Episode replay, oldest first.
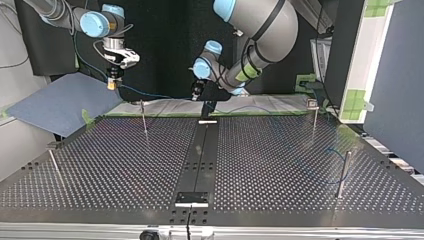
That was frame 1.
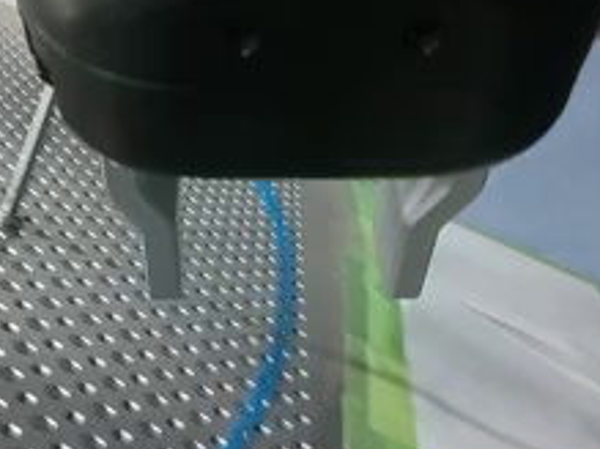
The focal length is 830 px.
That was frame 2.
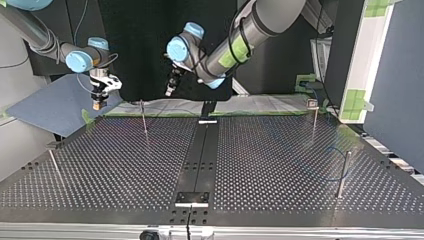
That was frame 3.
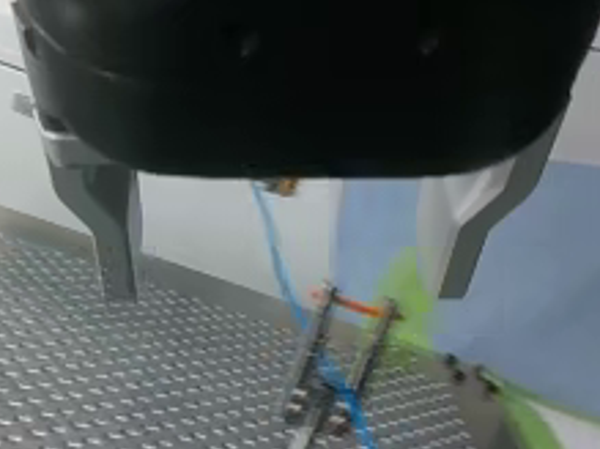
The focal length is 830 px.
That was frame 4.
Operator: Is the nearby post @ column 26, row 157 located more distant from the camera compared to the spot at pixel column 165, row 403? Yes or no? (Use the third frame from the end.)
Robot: yes
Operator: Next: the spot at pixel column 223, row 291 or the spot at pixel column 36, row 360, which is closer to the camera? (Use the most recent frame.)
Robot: Between the spot at pixel column 223, row 291 and the spot at pixel column 36, row 360, the lens is nearest to the spot at pixel column 36, row 360.
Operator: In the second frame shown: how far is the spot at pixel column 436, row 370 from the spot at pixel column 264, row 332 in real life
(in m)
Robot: The segment joining the spot at pixel column 264, row 332 and the spot at pixel column 436, row 370 has a length of 0.13 metres.
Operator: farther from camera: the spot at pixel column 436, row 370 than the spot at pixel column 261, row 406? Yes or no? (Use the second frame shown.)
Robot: yes
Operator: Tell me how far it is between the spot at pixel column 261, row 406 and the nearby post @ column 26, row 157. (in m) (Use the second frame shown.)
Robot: Measured point to point, the spot at pixel column 261, row 406 and the nearby post @ column 26, row 157 are 0.17 metres apart.
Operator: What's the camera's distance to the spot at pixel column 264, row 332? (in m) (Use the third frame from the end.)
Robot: In camera coordinates, the spot at pixel column 264, row 332 has a depth of 0.44 metres.
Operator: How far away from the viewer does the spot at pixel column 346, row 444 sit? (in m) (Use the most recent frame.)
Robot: The depth at the spot at pixel column 346, row 444 is 0.56 metres.
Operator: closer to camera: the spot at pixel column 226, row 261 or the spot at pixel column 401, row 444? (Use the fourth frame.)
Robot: Of the spot at pixel column 226, row 261 and the spot at pixel column 401, row 444, the lower depth value goes to the spot at pixel column 401, row 444.
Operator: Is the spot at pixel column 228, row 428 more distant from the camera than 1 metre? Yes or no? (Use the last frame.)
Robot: no
